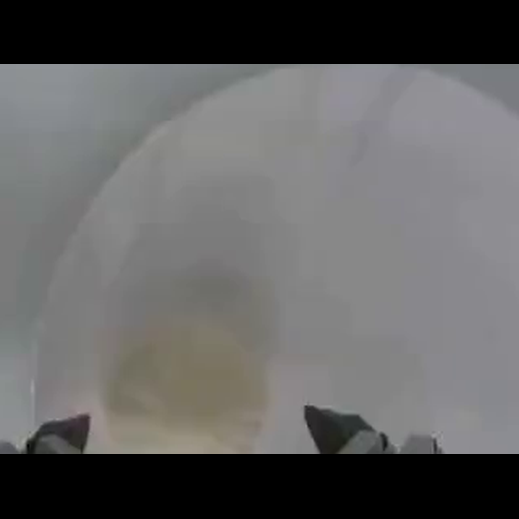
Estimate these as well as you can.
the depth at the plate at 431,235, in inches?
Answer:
11.6 inches
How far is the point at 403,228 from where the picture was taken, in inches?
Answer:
11.4 inches
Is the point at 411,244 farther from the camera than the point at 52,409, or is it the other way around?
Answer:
the point at 411,244
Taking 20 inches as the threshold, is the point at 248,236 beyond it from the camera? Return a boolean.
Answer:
false
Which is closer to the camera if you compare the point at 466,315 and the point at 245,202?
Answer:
the point at 245,202
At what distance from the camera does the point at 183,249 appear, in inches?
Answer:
10.0 inches
